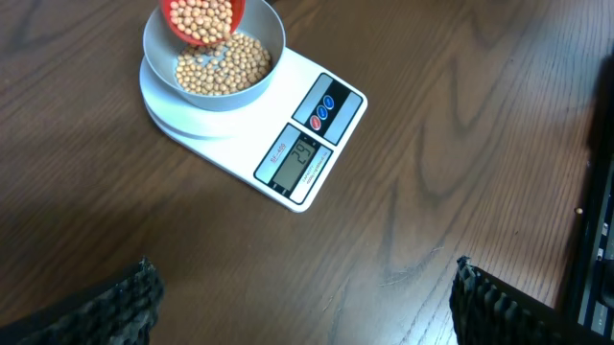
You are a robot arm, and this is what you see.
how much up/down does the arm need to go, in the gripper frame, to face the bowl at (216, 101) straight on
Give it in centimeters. up: 1.0
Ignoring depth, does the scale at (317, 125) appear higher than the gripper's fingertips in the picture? Yes
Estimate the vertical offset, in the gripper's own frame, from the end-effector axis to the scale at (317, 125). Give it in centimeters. down: 2.6
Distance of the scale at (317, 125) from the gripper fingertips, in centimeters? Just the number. 24.5
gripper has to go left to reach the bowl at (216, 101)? Yes
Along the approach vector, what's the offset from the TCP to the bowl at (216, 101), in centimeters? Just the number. 19.7
